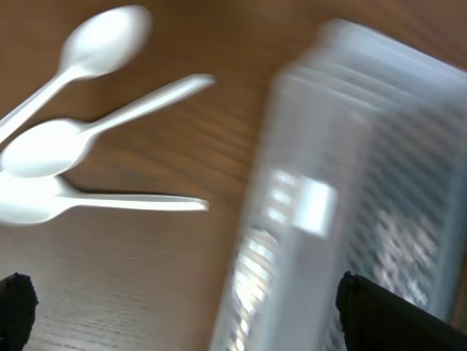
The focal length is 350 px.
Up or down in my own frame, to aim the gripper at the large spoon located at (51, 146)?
Down

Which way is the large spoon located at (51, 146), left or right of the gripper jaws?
Left

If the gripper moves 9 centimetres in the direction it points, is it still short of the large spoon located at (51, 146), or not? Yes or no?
Yes

